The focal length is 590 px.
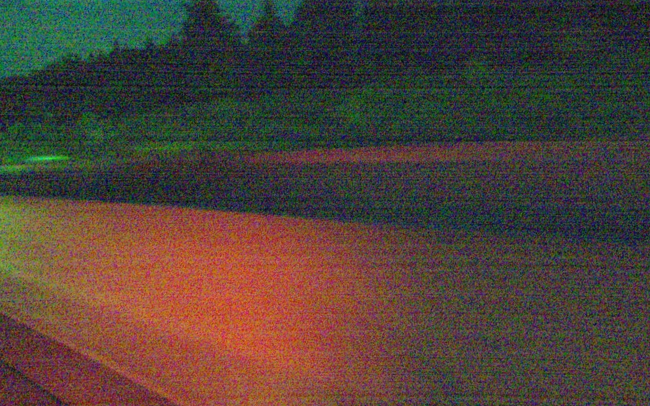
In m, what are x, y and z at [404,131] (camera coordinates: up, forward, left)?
(4.15, 35.06, -4.76)

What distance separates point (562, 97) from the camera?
29346 millimetres

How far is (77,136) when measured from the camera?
82.2m

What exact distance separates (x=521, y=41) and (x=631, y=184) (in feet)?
207

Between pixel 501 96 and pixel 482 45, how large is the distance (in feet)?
145

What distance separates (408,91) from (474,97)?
7.38 metres

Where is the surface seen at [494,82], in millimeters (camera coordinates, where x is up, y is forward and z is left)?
(7279, 35466, -10553)

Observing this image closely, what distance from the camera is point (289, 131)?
45.3 meters

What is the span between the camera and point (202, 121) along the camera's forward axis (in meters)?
59.2

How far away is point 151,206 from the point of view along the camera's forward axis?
650cm

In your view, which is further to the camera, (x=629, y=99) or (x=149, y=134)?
(x=149, y=134)

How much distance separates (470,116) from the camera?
3241 cm

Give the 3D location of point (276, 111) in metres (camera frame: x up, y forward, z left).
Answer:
(7.65, 51.27, 4.10)

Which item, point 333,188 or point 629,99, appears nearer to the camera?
point 333,188

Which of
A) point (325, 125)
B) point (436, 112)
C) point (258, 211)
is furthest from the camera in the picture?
point (325, 125)

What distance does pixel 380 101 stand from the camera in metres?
40.6

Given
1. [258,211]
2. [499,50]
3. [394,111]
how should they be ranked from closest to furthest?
[258,211], [394,111], [499,50]

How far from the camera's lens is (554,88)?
3045 centimetres

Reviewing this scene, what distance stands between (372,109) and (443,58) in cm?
3916

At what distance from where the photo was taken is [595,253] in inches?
81.0

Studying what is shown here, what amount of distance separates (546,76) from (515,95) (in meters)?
2.53

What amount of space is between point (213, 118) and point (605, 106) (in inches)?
1575

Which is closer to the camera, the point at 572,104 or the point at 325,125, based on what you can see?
the point at 572,104
